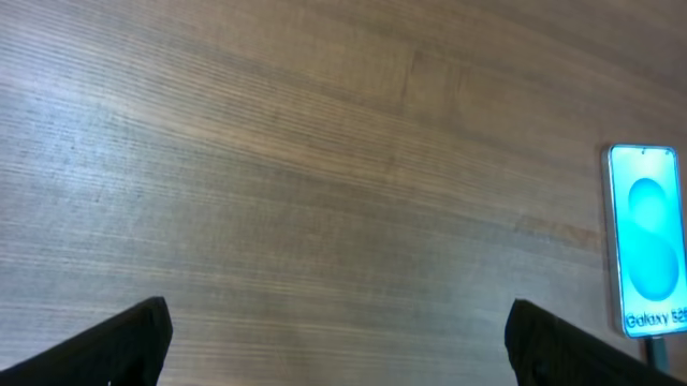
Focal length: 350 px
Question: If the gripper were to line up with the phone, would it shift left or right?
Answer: right

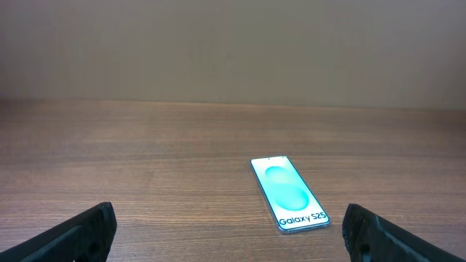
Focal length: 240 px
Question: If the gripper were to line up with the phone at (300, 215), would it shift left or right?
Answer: right

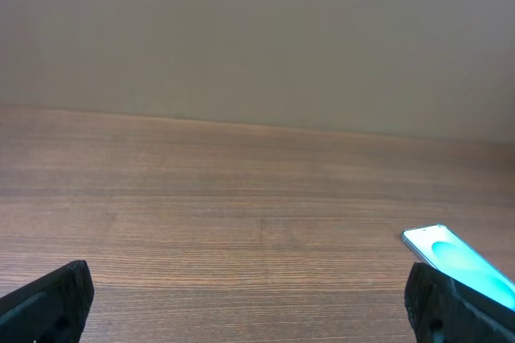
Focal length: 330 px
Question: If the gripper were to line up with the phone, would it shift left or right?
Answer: right

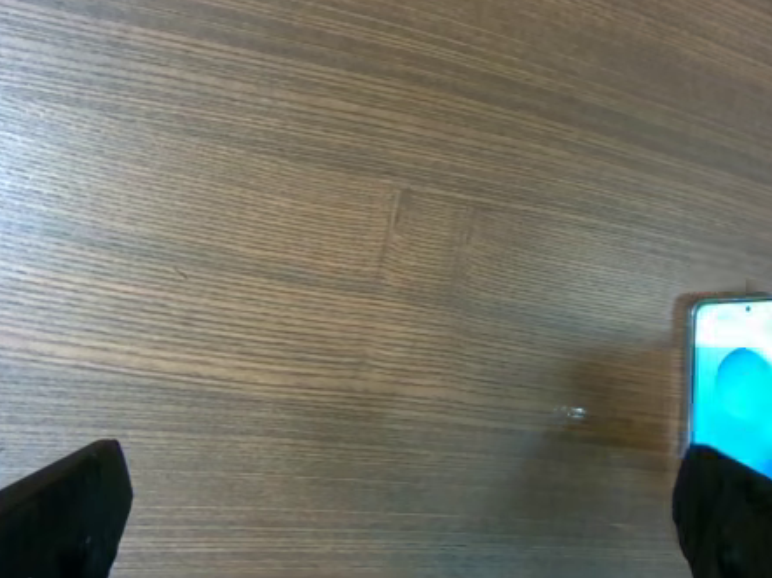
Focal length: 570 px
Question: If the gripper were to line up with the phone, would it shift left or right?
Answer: right

